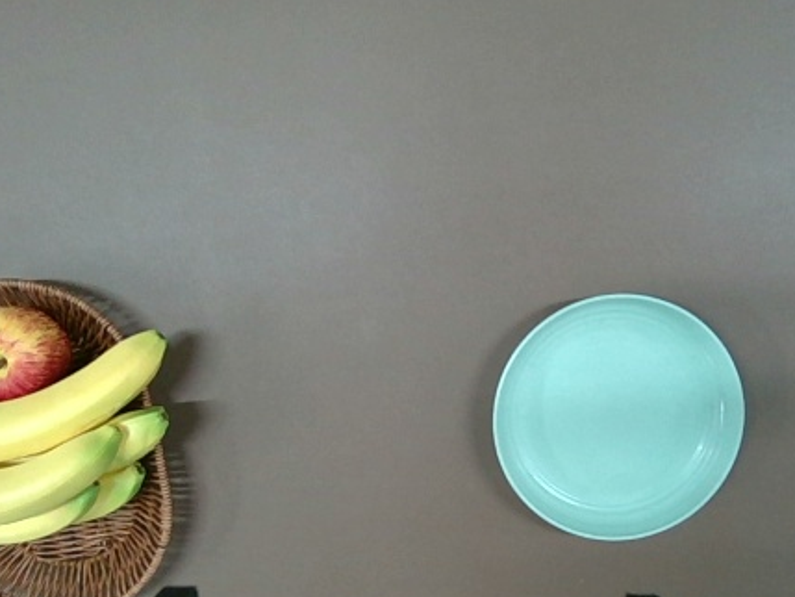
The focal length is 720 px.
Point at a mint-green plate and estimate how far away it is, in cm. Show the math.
Pixel: (619, 405)
Opposite edges: (493, 418), (744, 418)
Apparent span = 744 − 493 = 251 px
Real span ≈ 19.9 cm
Distance = focal length × real span ÷ apparent span = 720 × 19.9 ÷ 251 = 57.1 cm
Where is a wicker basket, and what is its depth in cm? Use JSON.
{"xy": [78, 571], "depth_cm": 60.0}
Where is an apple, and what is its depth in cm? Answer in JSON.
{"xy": [10, 353], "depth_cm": 51.3}
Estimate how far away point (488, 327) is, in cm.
58.0
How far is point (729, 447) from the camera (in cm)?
57.5
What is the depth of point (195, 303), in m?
0.577
